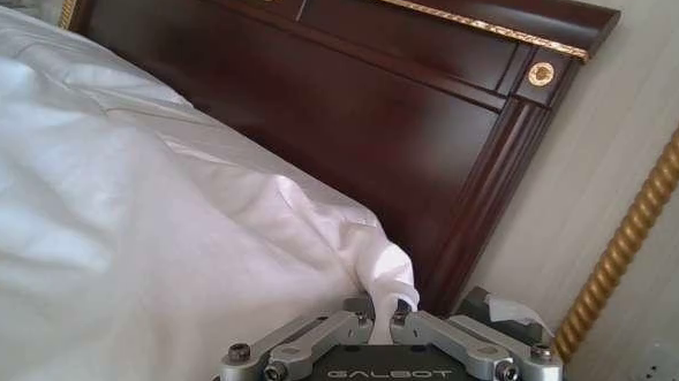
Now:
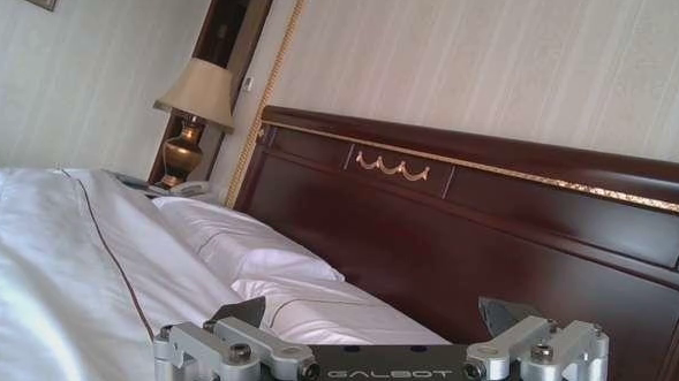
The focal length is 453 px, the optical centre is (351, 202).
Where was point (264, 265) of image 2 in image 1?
[93, 81]
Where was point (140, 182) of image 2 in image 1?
out of view
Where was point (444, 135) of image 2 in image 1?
out of view
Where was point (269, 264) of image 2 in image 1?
[99, 81]
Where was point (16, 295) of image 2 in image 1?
out of view
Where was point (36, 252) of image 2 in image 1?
out of view
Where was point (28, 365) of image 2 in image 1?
out of view
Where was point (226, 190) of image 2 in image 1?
[60, 10]
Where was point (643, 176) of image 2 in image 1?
[484, 0]
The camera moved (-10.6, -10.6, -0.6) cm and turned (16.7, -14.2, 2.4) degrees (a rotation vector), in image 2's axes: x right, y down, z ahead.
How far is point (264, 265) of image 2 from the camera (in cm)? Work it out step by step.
Same point in image 1: (93, 81)
Lens distortion: small
Corrected for the turn = (93, 81) rotated by (-16.7, 14.2, -2.4) degrees = (230, 229)
Parallax in y = 229 - 265 = -36 px
Pixels from centre = 229 - 202 = 27 px
Depth = (focal length * move down - pixels from centre * move ahead) / parallax = (453 * (-10.6) - 27 * (-0.6)) / (-36) = (-4801.8 - (-16.2)) / (-36) = -4785.6 / (-36) = 132.9 cm
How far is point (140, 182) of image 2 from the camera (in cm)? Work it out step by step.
Same point in image 1: out of view, so can't triangulate
Depth by eye: about 233.3 cm
